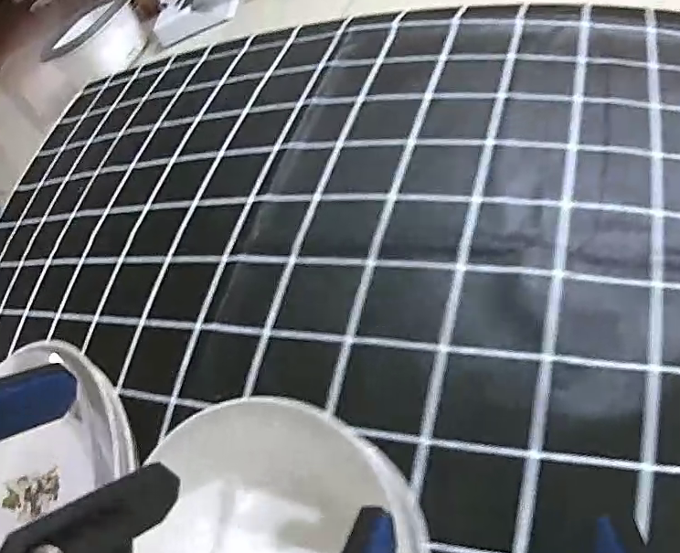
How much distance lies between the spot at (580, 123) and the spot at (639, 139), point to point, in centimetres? 3.8
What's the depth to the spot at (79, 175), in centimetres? 49.6
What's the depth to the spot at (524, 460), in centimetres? 22.3
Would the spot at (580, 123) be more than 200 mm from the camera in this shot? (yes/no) Yes.
